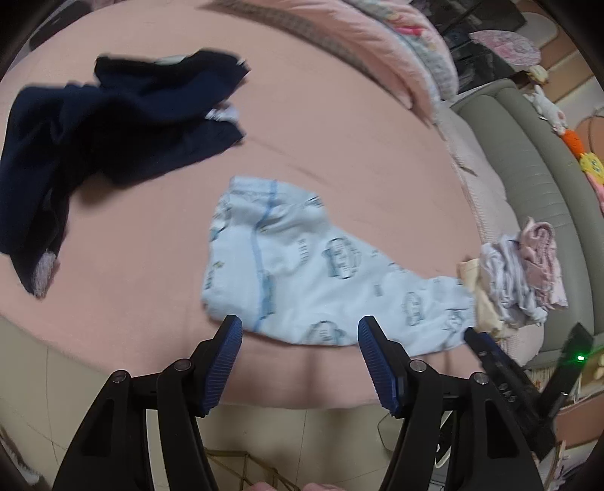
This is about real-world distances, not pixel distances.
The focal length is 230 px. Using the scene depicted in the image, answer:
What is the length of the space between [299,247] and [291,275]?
0.03 metres

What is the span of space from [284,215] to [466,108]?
165.2cm

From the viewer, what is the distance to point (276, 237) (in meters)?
0.20

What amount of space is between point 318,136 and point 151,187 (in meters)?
0.25

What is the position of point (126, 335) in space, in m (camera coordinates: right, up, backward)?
(-0.135, -0.060, -0.137)

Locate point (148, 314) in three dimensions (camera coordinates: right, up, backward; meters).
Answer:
(-0.118, -0.044, -0.152)

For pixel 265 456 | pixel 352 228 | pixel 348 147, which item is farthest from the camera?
pixel 265 456

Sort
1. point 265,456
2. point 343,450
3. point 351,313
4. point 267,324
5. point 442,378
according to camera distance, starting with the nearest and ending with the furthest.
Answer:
1. point 442,378
2. point 267,324
3. point 351,313
4. point 265,456
5. point 343,450

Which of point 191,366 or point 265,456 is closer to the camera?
point 191,366

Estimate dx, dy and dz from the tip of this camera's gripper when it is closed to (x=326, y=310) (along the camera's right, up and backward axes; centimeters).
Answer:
(2.5, -1.2, -7.4)

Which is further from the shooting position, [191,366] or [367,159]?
[367,159]

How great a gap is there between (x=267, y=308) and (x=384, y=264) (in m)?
0.14

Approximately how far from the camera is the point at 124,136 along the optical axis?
0.464 ft

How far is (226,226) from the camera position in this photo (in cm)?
18.0

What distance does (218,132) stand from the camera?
0.23 meters

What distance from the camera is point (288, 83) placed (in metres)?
0.35

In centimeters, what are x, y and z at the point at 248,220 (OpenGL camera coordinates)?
(-4.2, 3.2, -19.0)

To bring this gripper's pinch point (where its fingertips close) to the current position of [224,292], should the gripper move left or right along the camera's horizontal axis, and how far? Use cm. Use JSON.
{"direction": "left", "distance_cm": 5.5}

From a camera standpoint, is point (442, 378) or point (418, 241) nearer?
point (442, 378)

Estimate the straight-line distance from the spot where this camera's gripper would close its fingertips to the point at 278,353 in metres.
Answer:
0.08

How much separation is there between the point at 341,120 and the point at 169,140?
0.31 metres

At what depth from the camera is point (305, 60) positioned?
0.43m

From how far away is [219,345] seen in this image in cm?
8.8

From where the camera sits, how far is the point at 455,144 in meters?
0.69

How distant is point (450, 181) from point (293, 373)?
0.67 meters

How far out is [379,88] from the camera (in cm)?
57.5

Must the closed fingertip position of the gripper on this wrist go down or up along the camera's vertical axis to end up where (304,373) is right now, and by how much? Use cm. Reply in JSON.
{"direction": "down", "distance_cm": 7.1}
